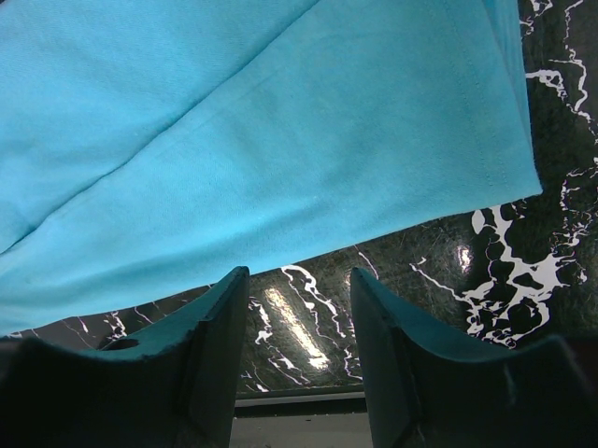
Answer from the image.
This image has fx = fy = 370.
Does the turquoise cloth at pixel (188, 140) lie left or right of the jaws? left
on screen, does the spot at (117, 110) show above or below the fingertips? above
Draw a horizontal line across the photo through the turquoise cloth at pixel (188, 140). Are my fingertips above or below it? below
